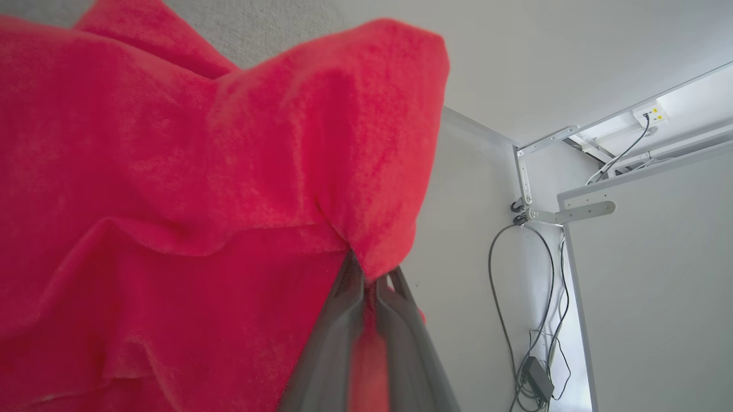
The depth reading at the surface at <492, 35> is 597 mm.
